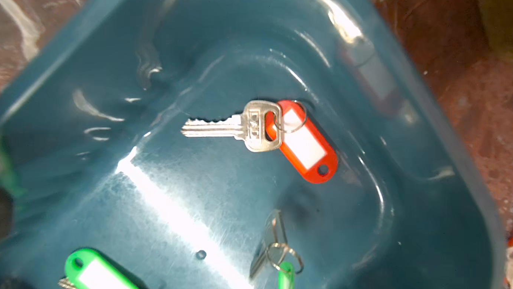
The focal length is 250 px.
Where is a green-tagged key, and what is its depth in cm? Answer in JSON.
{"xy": [94, 279], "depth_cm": 14.4}
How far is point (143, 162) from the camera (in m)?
0.136
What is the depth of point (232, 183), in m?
0.141
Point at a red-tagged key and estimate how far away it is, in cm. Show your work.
Position in the image: (305, 147)
Edges: (284, 154), (318, 129)
Apparent size = sqrt((318 - 284)**2 + (154 - 129)**2) = 42 px
Actual size ~ 2.2 cm
Distance = focal length * actual size / apparent size = 250 * 2.2 / 42 = 13.1 cm
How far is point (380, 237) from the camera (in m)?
0.150
